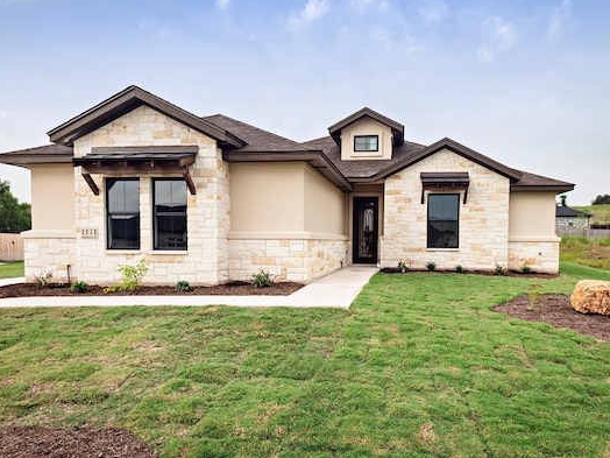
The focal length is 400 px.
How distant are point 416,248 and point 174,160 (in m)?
8.99

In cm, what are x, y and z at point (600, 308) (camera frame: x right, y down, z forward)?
(524, 140, 704)

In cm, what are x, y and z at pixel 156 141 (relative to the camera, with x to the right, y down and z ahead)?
(-362, -213, 961)

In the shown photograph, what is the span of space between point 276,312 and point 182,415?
320 cm

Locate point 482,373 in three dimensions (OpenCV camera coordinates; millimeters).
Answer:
(1955, 1588, 4369)

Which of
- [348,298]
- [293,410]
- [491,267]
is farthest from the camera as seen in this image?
[491,267]

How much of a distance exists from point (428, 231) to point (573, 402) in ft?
35.0

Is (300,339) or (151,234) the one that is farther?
(151,234)

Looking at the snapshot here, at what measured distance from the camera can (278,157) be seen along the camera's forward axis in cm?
981

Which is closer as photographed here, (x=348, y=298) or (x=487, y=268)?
(x=348, y=298)

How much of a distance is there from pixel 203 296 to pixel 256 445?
18.2ft

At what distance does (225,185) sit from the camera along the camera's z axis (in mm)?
9963

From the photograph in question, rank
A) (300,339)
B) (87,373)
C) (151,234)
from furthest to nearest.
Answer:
(151,234), (300,339), (87,373)

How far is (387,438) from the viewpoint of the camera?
3.13 m

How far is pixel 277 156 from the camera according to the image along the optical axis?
980 centimetres

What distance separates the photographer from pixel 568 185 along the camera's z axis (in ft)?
44.7

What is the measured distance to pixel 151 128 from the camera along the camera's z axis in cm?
960

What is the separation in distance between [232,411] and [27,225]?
45047mm

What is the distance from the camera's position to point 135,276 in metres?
9.47

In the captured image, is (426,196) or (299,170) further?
(426,196)

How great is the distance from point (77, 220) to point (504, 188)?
1308 centimetres

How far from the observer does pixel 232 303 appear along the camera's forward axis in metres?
7.48

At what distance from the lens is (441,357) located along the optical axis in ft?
15.8
